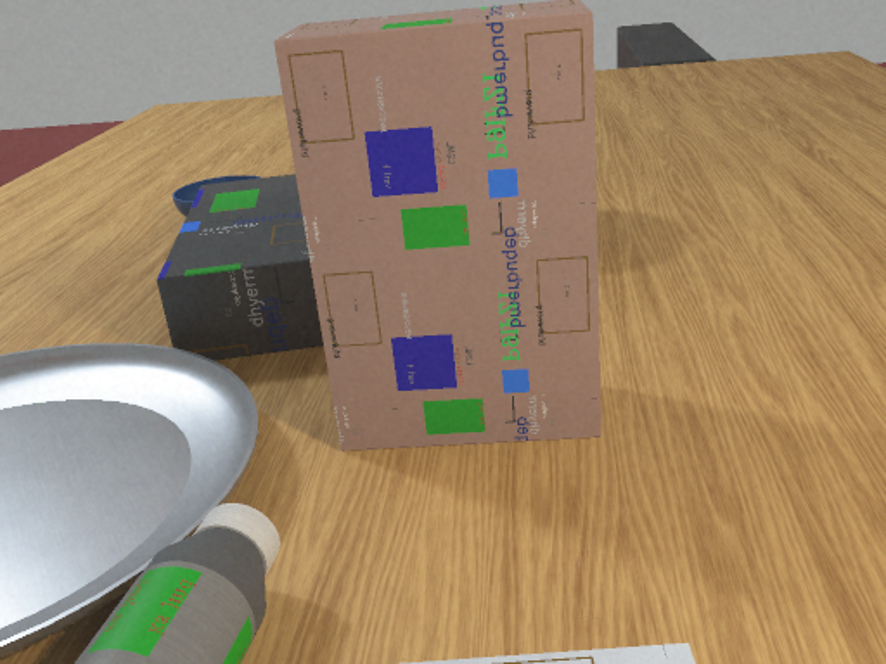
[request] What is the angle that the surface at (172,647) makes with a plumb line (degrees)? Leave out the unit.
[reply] 54
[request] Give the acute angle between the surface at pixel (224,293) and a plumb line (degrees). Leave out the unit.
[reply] 0
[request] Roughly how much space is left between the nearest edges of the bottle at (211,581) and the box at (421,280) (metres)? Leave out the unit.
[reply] 0.091
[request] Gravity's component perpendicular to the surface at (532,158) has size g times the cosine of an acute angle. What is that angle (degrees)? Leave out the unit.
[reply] 90
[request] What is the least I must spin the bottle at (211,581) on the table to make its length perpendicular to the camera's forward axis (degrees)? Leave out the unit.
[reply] 79
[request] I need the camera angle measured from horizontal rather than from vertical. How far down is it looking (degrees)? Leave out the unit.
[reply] 25
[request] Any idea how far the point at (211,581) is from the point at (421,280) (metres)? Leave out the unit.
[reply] 0.155
